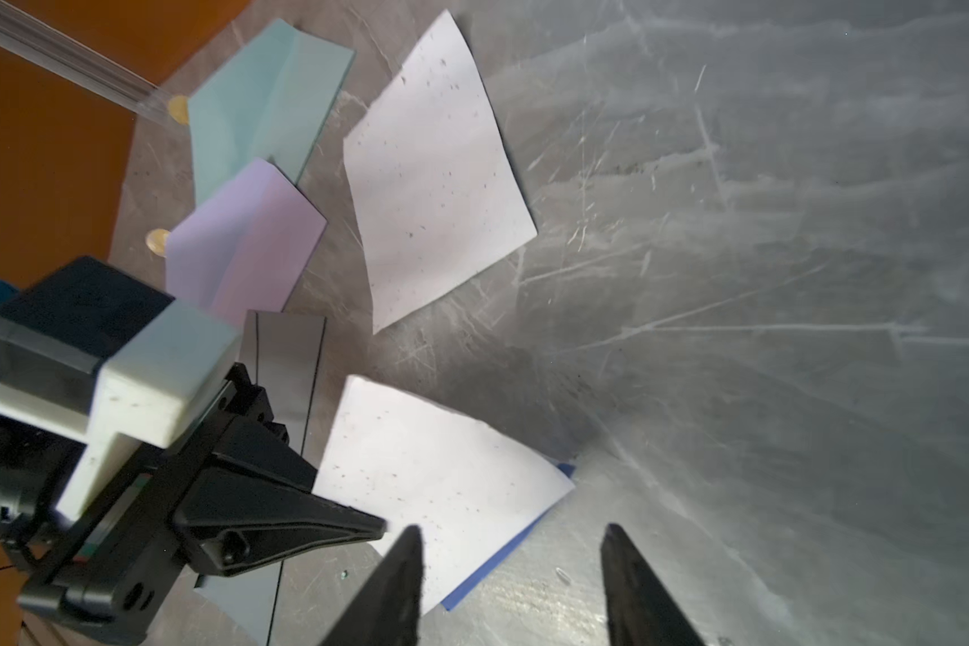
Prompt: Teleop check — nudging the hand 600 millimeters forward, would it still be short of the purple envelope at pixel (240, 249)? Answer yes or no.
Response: no

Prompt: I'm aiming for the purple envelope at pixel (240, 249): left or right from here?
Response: left

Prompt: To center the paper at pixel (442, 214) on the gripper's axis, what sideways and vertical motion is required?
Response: left by 47 millimeters / up by 40 millimeters

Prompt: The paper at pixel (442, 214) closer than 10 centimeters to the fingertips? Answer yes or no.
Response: no

